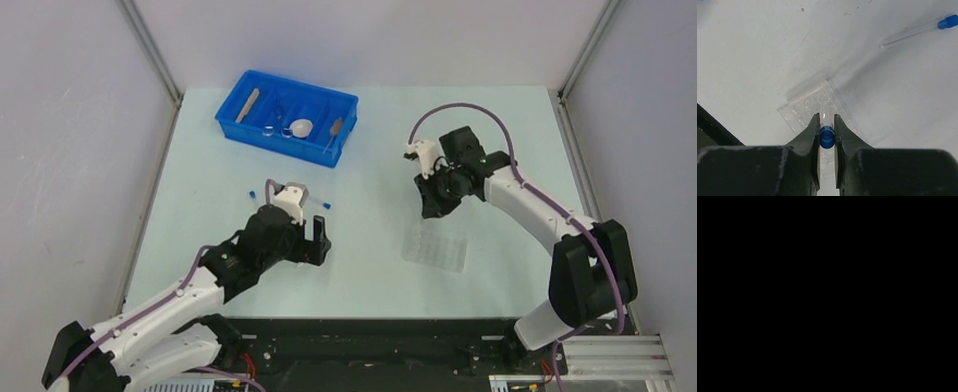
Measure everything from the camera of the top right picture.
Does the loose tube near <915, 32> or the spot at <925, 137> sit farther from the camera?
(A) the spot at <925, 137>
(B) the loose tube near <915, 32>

A

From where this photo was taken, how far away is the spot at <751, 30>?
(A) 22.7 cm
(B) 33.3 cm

A

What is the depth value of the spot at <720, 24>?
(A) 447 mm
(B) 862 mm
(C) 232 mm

C

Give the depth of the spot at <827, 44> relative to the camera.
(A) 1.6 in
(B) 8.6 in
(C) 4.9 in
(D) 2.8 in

B

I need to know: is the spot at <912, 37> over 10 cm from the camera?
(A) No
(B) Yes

B

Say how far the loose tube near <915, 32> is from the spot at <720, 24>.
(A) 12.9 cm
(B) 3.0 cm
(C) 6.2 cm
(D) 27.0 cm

D

